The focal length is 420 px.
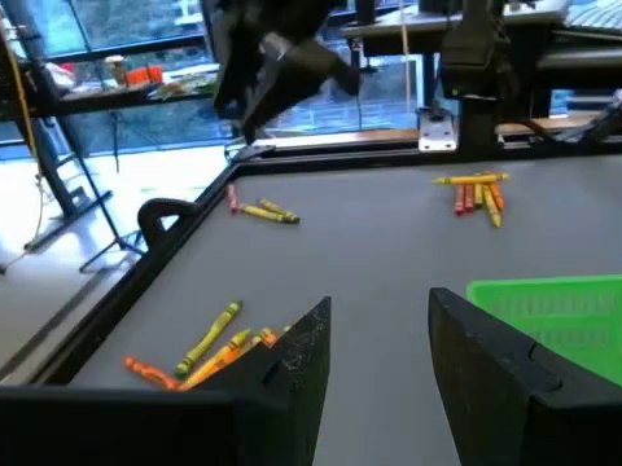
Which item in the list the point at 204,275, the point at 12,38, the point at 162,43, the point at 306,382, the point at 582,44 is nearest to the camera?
the point at 306,382

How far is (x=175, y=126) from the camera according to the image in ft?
11.57

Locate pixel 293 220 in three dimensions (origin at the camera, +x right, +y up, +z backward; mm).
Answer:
(-20, 15, -505)

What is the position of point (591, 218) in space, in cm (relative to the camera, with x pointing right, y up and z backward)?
(28.9, 1.5, -41.5)

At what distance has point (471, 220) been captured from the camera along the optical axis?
45.0 cm

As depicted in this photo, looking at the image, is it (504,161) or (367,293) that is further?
(504,161)

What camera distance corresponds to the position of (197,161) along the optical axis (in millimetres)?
3419

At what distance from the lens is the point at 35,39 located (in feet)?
6.41

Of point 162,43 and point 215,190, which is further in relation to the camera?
point 162,43

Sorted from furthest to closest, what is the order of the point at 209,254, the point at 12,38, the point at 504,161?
the point at 12,38, the point at 504,161, the point at 209,254

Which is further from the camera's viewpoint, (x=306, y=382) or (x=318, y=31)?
(x=318, y=31)

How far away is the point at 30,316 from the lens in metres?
1.90

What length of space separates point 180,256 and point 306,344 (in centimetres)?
42.8

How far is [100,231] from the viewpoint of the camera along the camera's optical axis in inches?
101.23

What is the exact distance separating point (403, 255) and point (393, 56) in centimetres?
68.5

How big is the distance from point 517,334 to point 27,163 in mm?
4278

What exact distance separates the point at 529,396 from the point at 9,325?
228.5 centimetres

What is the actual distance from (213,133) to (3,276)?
183.8cm

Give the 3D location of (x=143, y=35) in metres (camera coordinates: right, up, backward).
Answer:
(-1.277, 1.508, -3.258)

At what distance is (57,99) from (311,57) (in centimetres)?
205.4

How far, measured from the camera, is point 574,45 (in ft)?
2.63

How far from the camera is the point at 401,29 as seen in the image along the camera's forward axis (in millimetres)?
892

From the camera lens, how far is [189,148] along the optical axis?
11.838 feet
